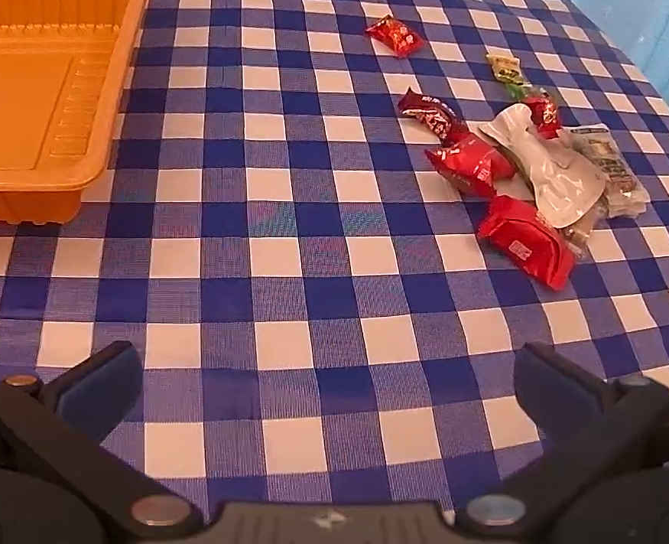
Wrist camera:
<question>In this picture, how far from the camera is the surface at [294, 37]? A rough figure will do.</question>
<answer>The surface at [294, 37] sits about 45 cm away.</answer>
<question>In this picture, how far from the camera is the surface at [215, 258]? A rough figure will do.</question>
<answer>The surface at [215, 258] sits about 32 cm away.</answer>
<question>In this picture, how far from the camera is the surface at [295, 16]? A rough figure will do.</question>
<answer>The surface at [295, 16] sits about 46 cm away.</answer>
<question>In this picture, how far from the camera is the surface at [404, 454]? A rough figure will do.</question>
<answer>The surface at [404, 454] sits about 27 cm away.</answer>
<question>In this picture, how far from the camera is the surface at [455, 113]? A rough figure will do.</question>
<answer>The surface at [455, 113] sits about 42 cm away.</answer>
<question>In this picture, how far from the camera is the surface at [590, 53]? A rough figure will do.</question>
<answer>The surface at [590, 53] sits about 52 cm away.</answer>
